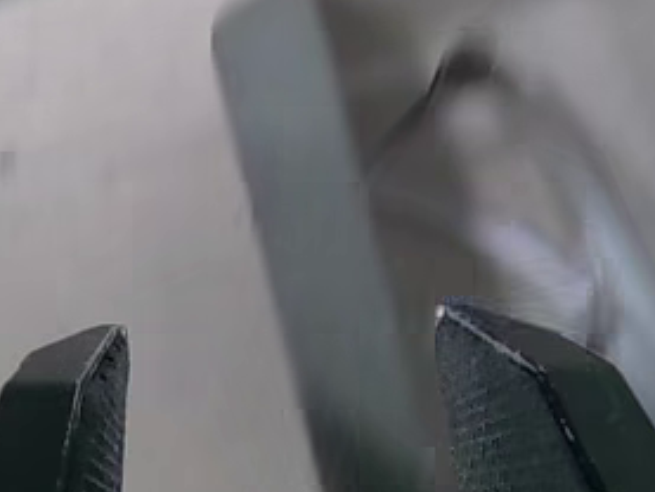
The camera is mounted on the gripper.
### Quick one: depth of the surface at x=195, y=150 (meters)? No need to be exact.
About 0.16 meters from the camera.

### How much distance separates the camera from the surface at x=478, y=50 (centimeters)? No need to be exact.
Estimated at 15 centimeters.

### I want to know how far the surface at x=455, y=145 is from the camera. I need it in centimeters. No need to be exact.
Maybe 15 centimeters.

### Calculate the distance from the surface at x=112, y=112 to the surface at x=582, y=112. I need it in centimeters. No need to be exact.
I get 8 centimeters.

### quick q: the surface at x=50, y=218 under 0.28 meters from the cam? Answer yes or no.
Yes

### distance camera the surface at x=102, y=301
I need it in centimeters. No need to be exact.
Its depth is about 16 centimeters.

